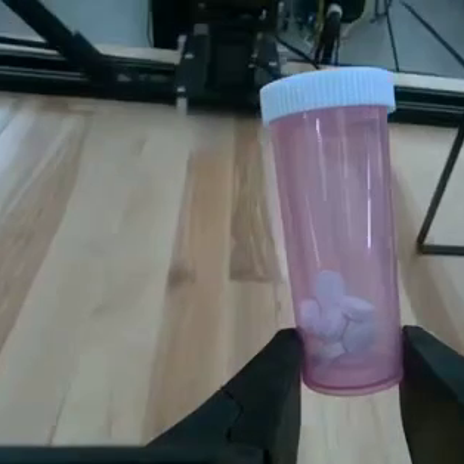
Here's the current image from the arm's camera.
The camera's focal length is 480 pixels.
Question: I'd like to know the width of the pink bottle at [327, 108].
Answer: 2.1 cm.

Question: I need the length of the pink bottle at [327, 108].
Answer: 6.2 cm.

Question: Give an estimate of the distance between the pink bottle at [327, 108] and the white cap at [356, 86].
Answer: 0.7 cm.

